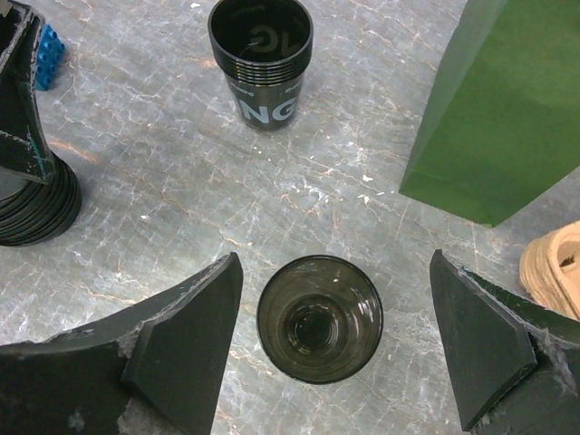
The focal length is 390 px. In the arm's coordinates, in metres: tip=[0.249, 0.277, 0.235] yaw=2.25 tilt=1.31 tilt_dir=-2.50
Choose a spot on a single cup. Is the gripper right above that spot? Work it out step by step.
Single cup: at (319, 317)
Spot straight below the gripper: (305, 337)
Offset right in the picture ≈ 0.012 m
Offset up in the picture ≈ 0.017 m
Picture right, in the arm's axes = (cos(yaw), sin(yaw)) = (cos(2.25), sin(2.25)) = (-0.628, 0.778)
Picture up, in the arm's axes = (-sin(yaw), cos(yaw)) = (-0.778, -0.628)
Move = offset right × picture right + offset up × picture up = 0.012 × (-0.628, 0.778) + 0.017 × (-0.778, -0.628) = (-0.021, -0.001) m
Target = tip + move = (0.249, 0.277) + (-0.021, -0.001) = (0.228, 0.276) m
Length of the move = √((-0.021)² + (-0.001)²) = 0.021 m
Lined up (within 0.02 m)? 0.021 ≥ 0.02, so no
